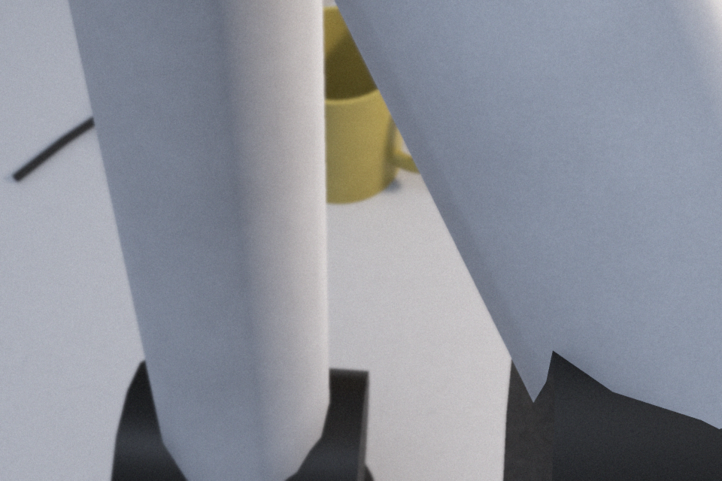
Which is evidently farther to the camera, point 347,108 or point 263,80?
point 347,108

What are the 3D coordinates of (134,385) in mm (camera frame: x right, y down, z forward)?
(-89, 58, 399)

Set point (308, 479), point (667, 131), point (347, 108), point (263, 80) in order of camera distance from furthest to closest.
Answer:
point (347, 108), point (308, 479), point (263, 80), point (667, 131)

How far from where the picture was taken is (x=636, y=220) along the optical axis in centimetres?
16.8

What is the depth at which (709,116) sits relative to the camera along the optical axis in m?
0.168

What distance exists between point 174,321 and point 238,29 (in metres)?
0.109

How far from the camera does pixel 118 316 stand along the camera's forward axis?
57.8 centimetres

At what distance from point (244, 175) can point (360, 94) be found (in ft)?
1.269

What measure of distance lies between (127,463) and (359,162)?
263mm

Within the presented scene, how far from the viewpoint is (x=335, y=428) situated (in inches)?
15.21

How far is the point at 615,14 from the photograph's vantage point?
16.0cm

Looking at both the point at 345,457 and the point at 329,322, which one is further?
the point at 329,322

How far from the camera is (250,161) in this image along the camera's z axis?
0.270 m

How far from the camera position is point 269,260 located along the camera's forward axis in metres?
0.298

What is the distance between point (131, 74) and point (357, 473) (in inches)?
7.50

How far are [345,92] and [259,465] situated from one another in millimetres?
338

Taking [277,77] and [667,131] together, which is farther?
[277,77]

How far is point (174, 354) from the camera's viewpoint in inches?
12.85

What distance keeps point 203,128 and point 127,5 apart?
0.123 feet

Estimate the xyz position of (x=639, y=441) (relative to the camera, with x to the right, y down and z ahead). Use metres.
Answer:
(0.049, 0.036, 0.179)

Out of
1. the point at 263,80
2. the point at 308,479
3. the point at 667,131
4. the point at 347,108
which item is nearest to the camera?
the point at 667,131

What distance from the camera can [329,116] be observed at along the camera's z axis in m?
0.559

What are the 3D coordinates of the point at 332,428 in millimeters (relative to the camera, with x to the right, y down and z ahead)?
(-11, 72, 386)
